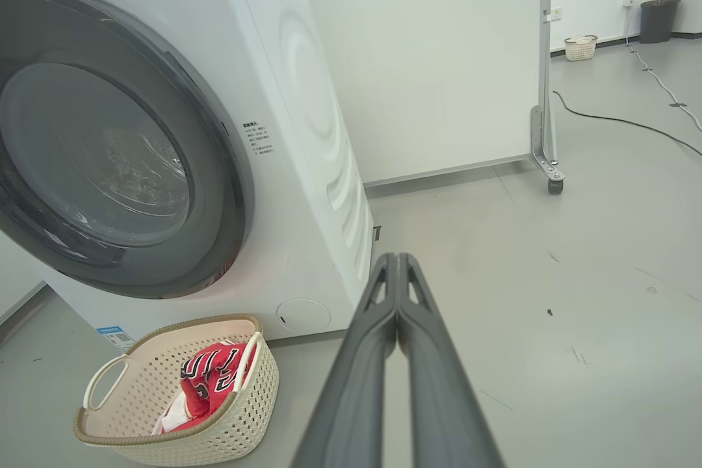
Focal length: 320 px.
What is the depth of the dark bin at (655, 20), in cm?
180.6
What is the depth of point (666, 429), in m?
0.356
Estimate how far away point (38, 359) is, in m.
0.853
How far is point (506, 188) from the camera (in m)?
0.902
